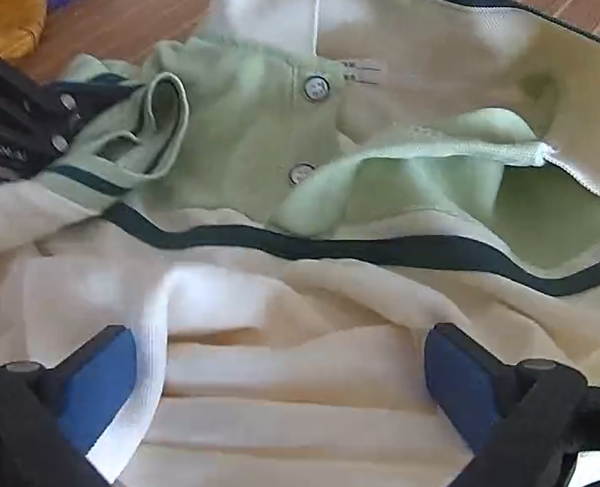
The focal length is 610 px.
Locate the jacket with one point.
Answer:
(367,278)

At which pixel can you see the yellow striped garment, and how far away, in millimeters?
(7,12), 372 millimeters

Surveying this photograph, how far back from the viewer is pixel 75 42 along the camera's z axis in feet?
1.249

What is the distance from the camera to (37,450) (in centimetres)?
6.9

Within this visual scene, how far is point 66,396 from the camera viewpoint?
9.9cm

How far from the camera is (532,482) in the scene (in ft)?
0.212

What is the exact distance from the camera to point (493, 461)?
0.228 ft
